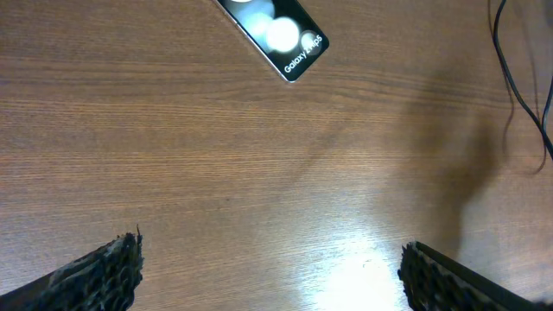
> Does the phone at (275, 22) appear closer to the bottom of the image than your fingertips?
no
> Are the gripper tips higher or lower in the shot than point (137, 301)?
higher
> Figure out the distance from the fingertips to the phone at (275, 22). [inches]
approximately 10.5 inches
